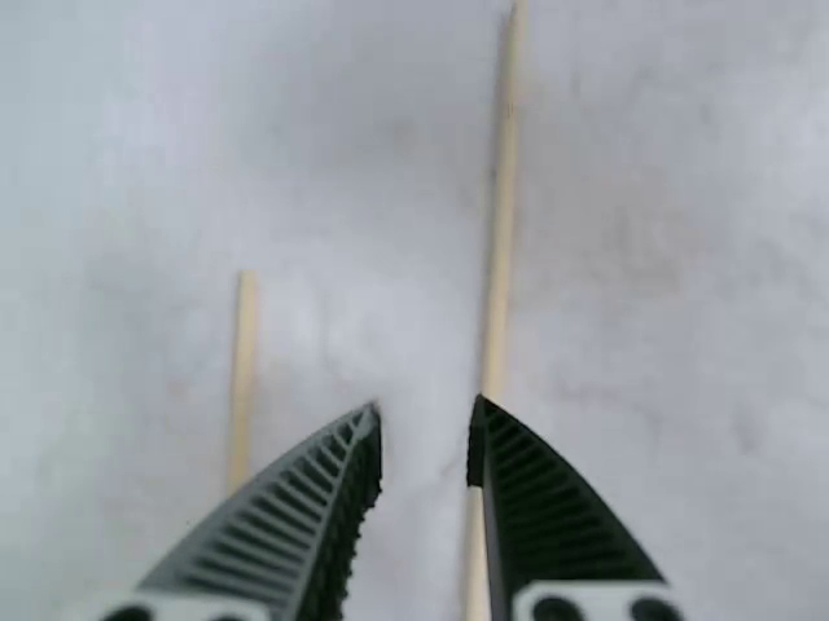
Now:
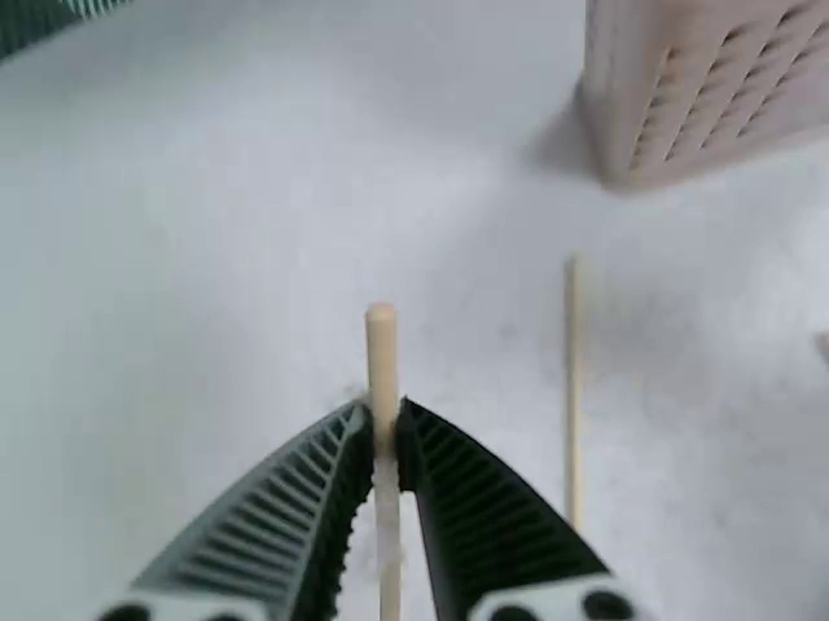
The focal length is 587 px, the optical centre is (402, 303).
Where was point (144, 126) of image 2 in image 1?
out of view
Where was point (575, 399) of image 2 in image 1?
[508, 235]
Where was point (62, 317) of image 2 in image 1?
out of view
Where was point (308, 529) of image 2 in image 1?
on the gripper
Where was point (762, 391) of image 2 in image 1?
out of view
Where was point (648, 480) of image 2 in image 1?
[627, 385]
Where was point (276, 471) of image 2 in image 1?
on the gripper
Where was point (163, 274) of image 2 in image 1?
out of view
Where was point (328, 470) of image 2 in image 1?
on the gripper
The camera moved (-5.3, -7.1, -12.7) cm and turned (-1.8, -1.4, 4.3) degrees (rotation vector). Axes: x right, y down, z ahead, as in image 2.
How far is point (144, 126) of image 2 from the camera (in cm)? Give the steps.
Match in image 1: out of view, so can't triangulate
Depth by eye ≈ 33.6 cm
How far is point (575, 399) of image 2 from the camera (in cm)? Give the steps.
Match in image 1: (508, 235)
Lens distortion: small
Corrected for the turn = (508, 235) rotated by (1.8, 1.4, -4.3) degrees = (517, 208)
Parallax in y = 208 − 399 = -191 px
Pixels from centre = 208 − 303 = -95 px
Depth = (focal length × move down − pixels from centre × move ahead) / parallax = (587 × (-7.1) − (-95) × (-12.7)) / (-191) = (-4167.7 − 1206.5) / (-191) = -5374.2 / (-191) = 28.1 cm
